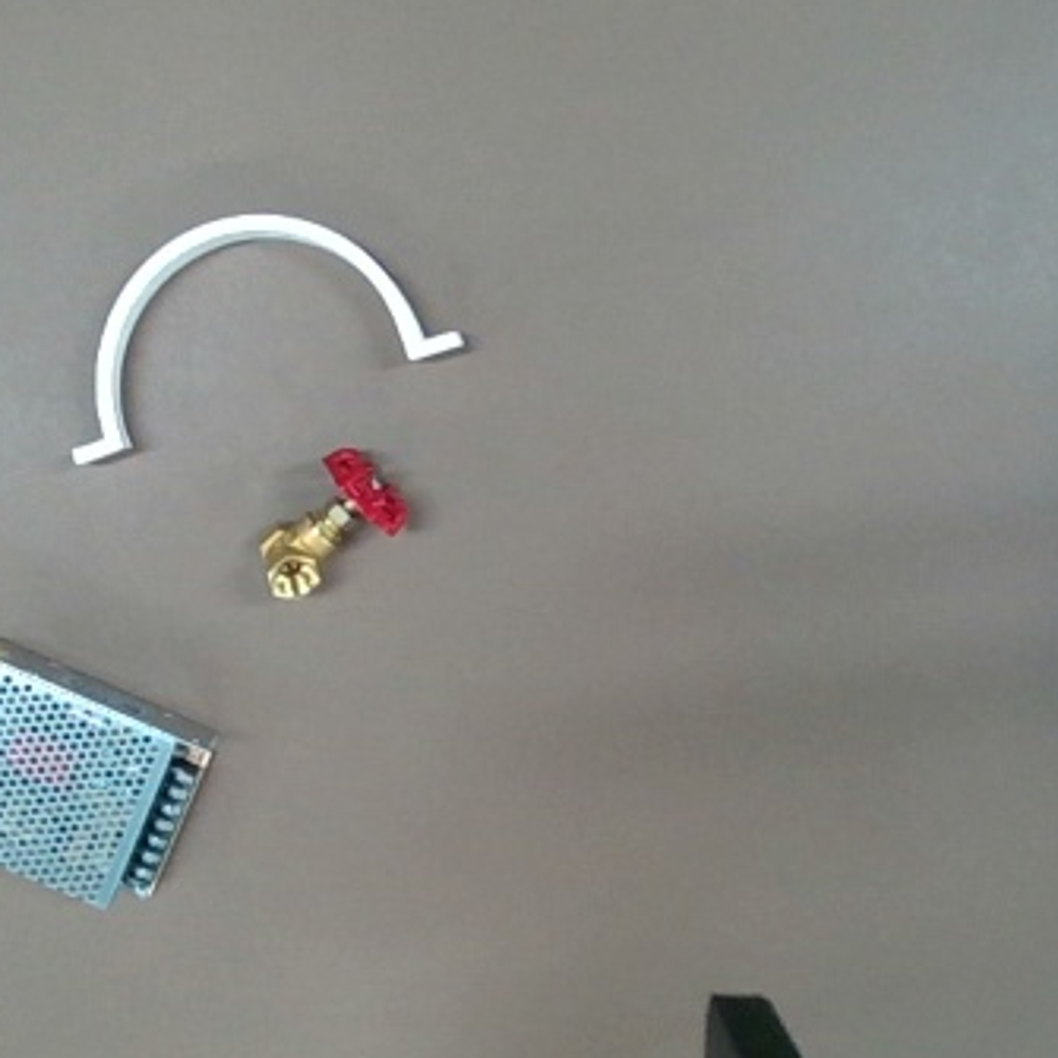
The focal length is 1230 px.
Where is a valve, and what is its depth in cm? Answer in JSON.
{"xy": [301, 541], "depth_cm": 60.0}
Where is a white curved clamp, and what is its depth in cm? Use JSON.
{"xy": [254, 225], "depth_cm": 59.5}
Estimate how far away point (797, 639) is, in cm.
63.6
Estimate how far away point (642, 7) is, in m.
0.596
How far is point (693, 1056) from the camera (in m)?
0.665
